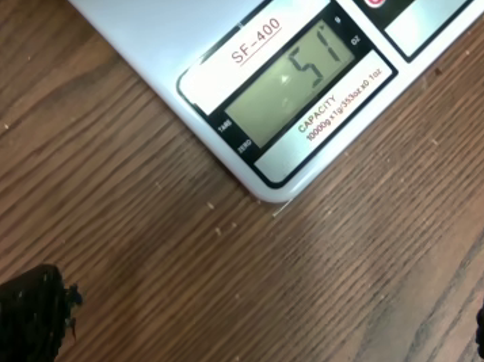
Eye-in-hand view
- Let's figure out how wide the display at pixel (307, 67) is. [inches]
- About 0.8 in.
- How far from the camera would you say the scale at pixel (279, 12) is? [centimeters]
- 16.5 cm or so.
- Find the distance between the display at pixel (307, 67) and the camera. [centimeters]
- It's 16.7 cm away.
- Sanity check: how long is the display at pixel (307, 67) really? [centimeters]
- I'd put the display at pixel (307, 67) at 5.0 cm.
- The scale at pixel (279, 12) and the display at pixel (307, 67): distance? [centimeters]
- My estimate is 2.3 cm.
